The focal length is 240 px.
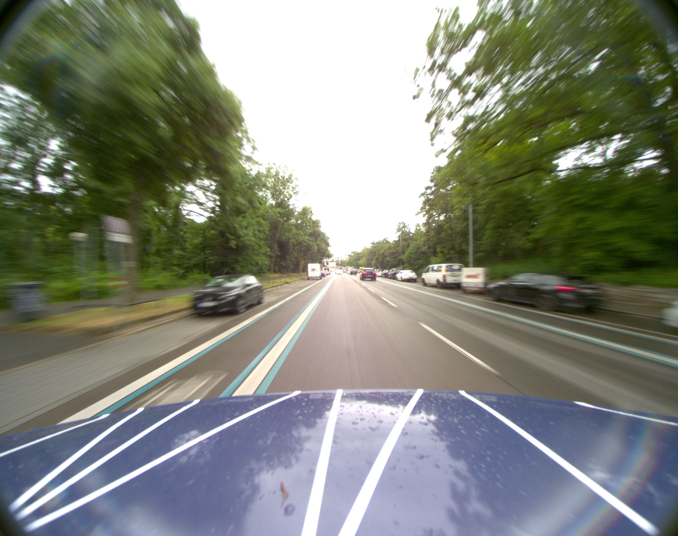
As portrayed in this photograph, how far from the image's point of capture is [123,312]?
25.2 ft

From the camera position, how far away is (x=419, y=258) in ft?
117

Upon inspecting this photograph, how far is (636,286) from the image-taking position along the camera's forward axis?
974cm

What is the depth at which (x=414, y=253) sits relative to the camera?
36.3 meters

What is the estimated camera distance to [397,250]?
4413 cm

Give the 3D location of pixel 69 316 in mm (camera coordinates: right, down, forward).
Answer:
(-9390, 1576, 8252)

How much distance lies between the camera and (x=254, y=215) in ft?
99.0

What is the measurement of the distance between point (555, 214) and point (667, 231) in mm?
3748

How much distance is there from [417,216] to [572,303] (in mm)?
55870

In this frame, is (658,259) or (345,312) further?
(658,259)

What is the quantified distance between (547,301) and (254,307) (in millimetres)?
12102

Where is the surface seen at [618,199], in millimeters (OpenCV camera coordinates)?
(11892, -3037, 10168)

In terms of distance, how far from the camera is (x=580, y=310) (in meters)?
8.20

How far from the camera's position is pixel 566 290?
329 inches

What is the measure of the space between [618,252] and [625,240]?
42.3 inches

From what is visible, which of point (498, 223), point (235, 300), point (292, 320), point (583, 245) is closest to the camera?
point (292, 320)

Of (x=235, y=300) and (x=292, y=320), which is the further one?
(x=235, y=300)

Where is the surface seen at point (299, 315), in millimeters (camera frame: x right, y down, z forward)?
(-1490, 1652, 8730)

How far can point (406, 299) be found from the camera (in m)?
13.2

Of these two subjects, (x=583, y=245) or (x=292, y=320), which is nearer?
(x=292, y=320)

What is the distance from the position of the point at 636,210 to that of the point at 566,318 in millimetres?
7192

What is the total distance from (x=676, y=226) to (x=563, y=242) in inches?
145

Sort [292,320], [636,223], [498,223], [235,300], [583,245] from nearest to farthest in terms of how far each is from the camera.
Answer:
[292,320] < [235,300] < [636,223] < [583,245] < [498,223]
